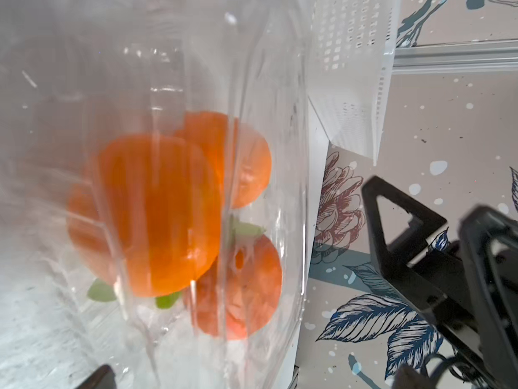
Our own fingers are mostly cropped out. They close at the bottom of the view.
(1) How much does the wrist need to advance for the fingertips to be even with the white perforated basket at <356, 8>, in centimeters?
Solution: 36.8 cm in the pointing direction.
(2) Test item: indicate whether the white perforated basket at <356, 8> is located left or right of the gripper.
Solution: For the white perforated basket at <356, 8>, it's right.
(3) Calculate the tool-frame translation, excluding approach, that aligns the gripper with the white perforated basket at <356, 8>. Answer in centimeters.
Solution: It's 13.2 cm to the right and 14.4 cm up in the gripper's frame.
